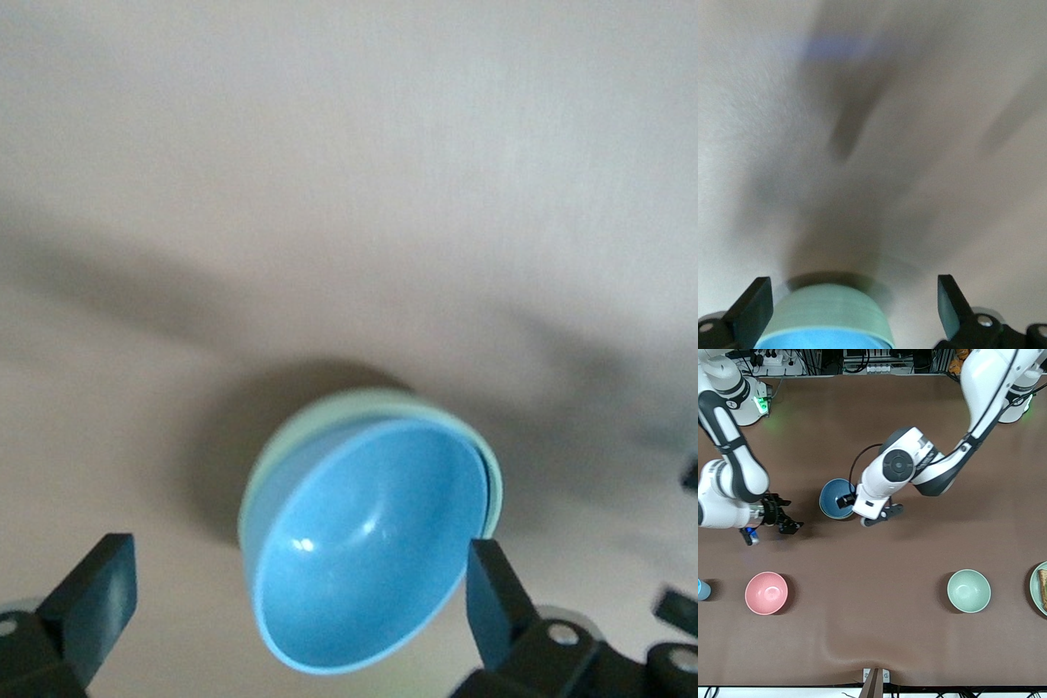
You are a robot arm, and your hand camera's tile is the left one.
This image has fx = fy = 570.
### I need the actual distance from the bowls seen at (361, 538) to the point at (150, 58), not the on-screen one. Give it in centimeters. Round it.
26cm

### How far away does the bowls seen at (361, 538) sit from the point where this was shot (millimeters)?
327mm

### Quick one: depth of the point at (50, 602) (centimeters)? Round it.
11cm

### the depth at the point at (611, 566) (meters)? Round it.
0.41m

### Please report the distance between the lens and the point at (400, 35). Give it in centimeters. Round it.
24cm

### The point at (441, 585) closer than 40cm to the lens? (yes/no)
yes

